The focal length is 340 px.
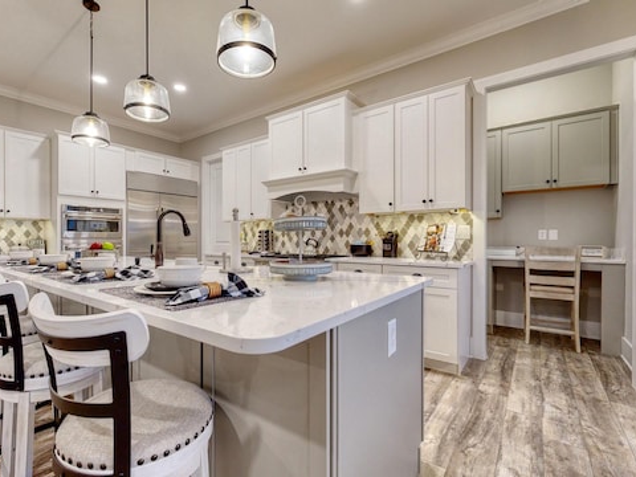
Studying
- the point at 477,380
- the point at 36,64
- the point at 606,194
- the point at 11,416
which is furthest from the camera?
the point at 606,194

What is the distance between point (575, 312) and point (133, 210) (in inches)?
213

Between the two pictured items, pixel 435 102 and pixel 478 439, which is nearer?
pixel 478 439

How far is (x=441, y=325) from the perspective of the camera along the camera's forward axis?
114 inches

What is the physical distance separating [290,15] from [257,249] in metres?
2.93

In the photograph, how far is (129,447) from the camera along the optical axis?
73cm

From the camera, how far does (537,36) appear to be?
9.89 feet

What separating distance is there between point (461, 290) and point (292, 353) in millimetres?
2309

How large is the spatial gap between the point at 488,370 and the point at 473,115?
2198 mm

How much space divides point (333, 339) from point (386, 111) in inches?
118

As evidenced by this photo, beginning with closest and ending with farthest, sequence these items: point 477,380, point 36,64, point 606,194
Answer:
point 477,380, point 36,64, point 606,194

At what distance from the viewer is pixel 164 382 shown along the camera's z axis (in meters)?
1.06

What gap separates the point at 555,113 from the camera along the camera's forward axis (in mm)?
4296

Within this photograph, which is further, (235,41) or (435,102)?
(435,102)

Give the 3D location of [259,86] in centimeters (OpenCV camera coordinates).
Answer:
(-74, -187, 412)

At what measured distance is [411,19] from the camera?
2997 mm

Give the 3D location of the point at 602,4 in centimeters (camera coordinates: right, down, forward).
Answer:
(210, -175, 280)

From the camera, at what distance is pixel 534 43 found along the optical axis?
119 inches

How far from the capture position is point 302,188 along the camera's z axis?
12.5 feet

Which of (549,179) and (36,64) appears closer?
(36,64)

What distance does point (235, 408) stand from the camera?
1.06 m

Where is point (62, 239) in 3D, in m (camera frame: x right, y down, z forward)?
(-3.18, 0.01, 3.90)

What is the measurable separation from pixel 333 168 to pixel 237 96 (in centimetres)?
187
